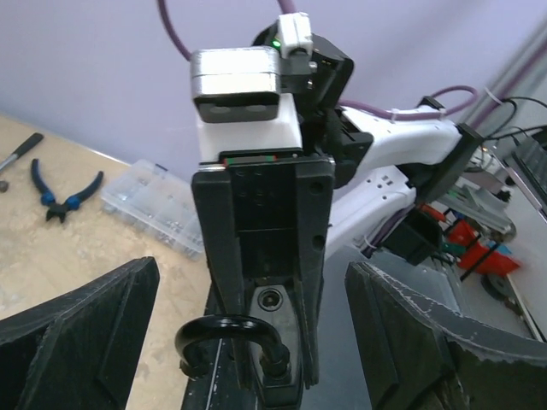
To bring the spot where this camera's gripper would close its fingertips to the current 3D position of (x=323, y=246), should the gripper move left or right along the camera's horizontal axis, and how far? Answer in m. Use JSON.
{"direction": "right", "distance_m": 0.038}

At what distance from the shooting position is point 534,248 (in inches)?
102.16

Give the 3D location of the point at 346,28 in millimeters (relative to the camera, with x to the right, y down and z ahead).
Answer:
(120, -289, 603)

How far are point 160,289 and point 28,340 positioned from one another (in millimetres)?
528

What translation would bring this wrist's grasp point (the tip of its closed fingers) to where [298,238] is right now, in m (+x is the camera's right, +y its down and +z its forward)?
(0.023, -0.006, 0.061)

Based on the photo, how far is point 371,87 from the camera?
0.657m

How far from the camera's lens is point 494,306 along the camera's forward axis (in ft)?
8.362

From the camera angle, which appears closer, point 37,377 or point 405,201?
point 37,377

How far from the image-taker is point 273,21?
60.1 cm

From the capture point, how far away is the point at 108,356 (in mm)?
102

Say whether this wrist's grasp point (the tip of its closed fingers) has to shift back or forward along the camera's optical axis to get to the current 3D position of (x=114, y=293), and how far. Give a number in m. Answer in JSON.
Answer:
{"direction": "back", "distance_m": 0.041}

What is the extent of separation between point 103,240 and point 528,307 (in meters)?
2.847

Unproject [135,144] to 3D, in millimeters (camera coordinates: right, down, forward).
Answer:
(-292, -127, 772)

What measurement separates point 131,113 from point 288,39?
2.089 ft

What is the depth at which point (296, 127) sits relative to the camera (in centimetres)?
21.2

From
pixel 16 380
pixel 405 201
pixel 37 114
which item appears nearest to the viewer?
pixel 16 380

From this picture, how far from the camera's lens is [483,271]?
2737 millimetres

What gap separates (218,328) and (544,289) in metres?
2.957

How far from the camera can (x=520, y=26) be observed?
0.582 m

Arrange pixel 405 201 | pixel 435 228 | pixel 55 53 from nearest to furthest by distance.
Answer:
1. pixel 405 201
2. pixel 55 53
3. pixel 435 228

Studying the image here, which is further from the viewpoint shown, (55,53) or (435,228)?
(435,228)

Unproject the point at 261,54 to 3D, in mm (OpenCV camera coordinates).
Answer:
(-6, -70, 172)

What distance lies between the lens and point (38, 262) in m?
0.515

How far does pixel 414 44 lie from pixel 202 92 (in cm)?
55.9

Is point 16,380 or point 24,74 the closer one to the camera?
point 16,380

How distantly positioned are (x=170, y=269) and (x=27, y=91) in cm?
47.2

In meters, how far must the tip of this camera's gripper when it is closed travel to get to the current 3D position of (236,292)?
0.063
